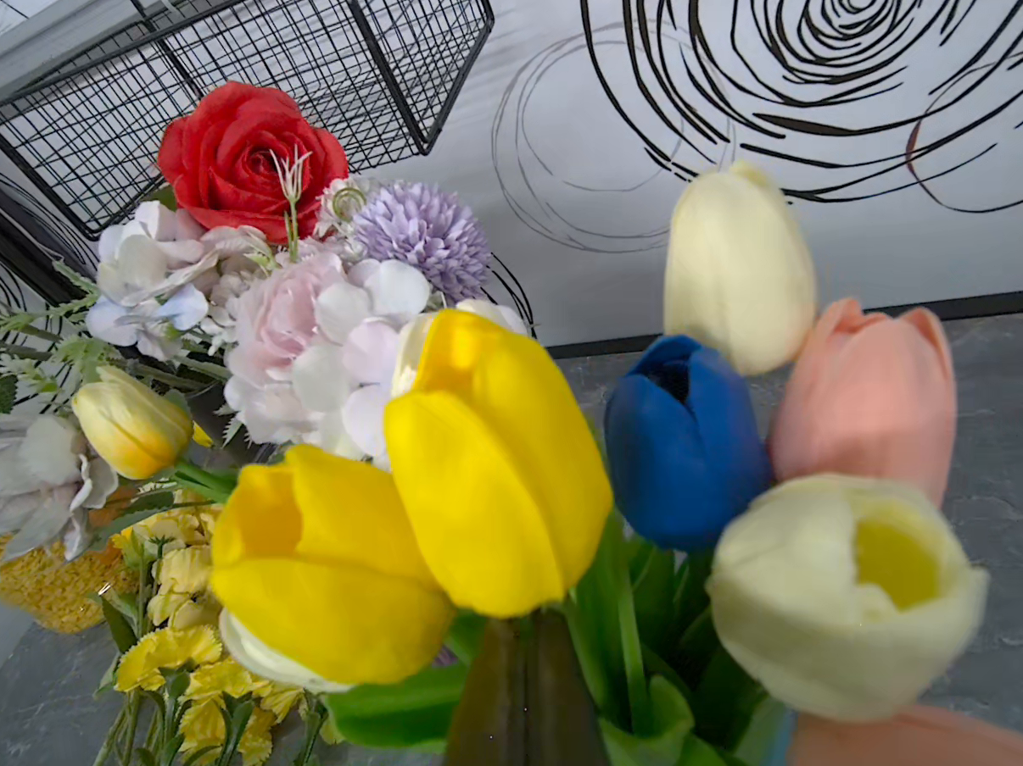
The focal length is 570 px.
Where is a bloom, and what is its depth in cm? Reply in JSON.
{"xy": [740, 285], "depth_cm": 11.6}
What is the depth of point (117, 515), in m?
0.254
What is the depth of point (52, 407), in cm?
24.2
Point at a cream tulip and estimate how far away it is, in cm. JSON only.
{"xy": [848, 591], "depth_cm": 7.4}
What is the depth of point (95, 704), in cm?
51.3
